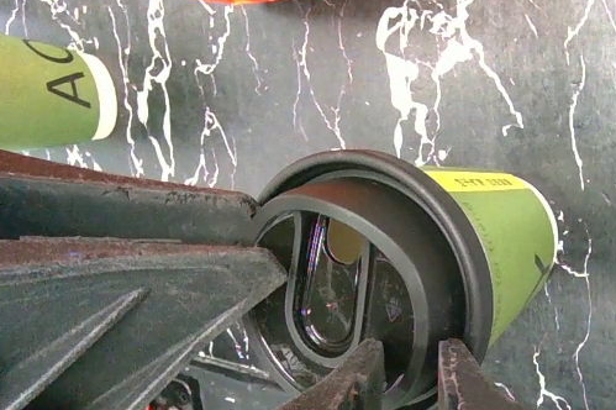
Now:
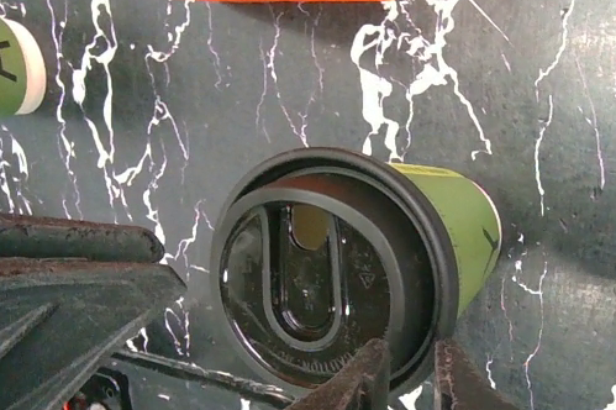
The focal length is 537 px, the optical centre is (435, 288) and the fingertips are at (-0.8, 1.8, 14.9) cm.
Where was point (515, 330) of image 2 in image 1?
[561, 318]
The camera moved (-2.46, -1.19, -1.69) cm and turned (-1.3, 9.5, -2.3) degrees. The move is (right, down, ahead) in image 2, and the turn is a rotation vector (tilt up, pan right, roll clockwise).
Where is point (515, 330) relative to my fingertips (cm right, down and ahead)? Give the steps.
Match in image 1: (561, 318)
Lens distortion: small
With the camera's turn undone = (561, 318) rotated by (1.3, -9.5, 2.3) degrees = (469, 308)
Shift in x = 469 - 515 = -46 px
Pixels from centre = 469 - 435 = 34 px
Depth = (focal length × move right - pixels from centre × move ahead) / shift = (537 × (-2.46) - 34 × (-1.69)) / (-46) = (-1321.02 - (-57.46)) / (-46) = -1263.56 / (-46) = 27.5 cm
Right of the camera = (x - centre x) × depth / focal length = (515 - 435) × 27.5 / 537 = 4.1 cm
Down from the camera = (y - centre y) × depth / focal length = (330 - 288) × 27.5 / 537 = 2.2 cm
Offset = (right, down, depth) - fingertips = (4.1, 2.2, 27.5) - (-0.8, 1.8, 14.9) = (4.9, 0.4, 12.6) cm
Between the fingers? no
